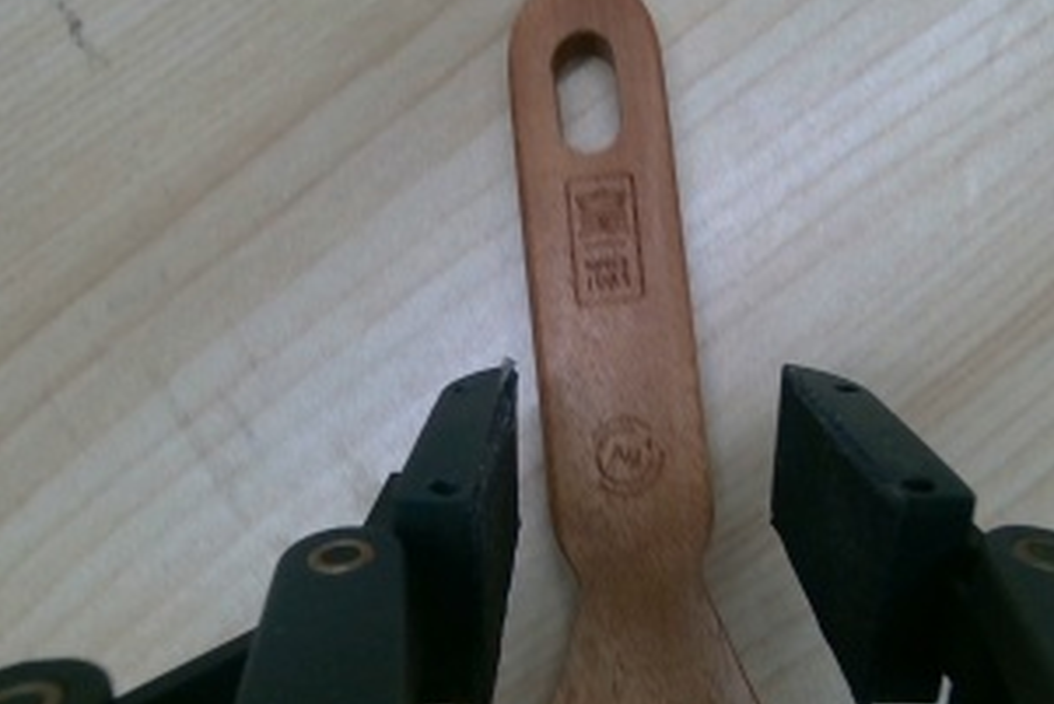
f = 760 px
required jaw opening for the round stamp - 10 millimetres.
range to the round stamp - 117 millimetres.
